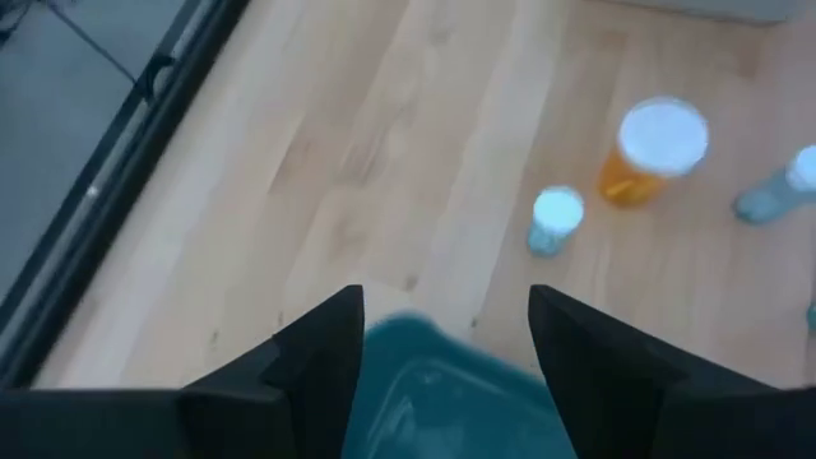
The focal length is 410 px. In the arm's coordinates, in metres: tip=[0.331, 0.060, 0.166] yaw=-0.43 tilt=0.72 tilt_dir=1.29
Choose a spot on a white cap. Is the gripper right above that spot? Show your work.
White cap: pixel (664, 126)
Spot straight below the gripper: (461, 347)
Gap right in the picture ≈ 0.118 m
Gap up in the picture ≈ 0.116 m
Picture right, in the arm's axes = (cos(yaw), sin(yaw)) = (cos(-0.43), sin(-0.43)) = (0.909, -0.417)
Picture up, in the arm's axes = (-sin(yaw), cos(yaw)) = (0.417, 0.909)
Move = gap right · picture right + gap up · picture up = 0.118 · (0.909, -0.417) + 0.116 · (0.417, 0.909) = (0.156, 0.056) m
New position = tip + move = (0.331, 0.060) + (0.156, 0.056) = (0.487, 0.116) m
Length of the move = √(0.156² + 0.056²) = 0.166 m
Lined up (within 0.02 m)? 0.166 ≥ 0.02, so no
